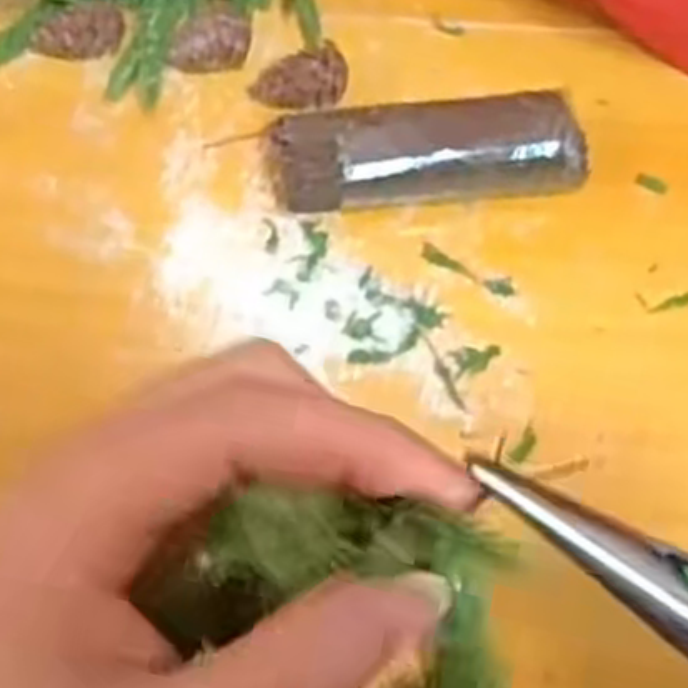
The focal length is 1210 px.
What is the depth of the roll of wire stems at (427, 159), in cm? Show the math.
Opposite edges: (268, 165), (584, 138)
Real span ≈ 11.6 cm
Span in pixels = √((584 - 268)² + (165 - 138)²) = 317 px
Distance from the camera = focal length × real span / span in pixels = 1210 × 11.6 / 317 = 44.3 cm
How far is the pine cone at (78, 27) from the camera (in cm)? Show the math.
Opposite edges: (34, 32), (126, 27)
Real span ≈ 3.6 cm
Span in pixels = √((126 - 34)² + (32 - 27)²) = 92 px
Distance from the camera = focal length × real span / span in pixels = 1210 × 3.6 / 92 = 47.3 cm
